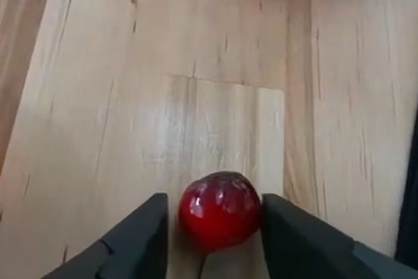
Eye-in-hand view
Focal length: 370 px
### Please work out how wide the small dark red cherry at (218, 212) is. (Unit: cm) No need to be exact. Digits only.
2

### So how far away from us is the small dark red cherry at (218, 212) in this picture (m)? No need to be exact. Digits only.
0.10

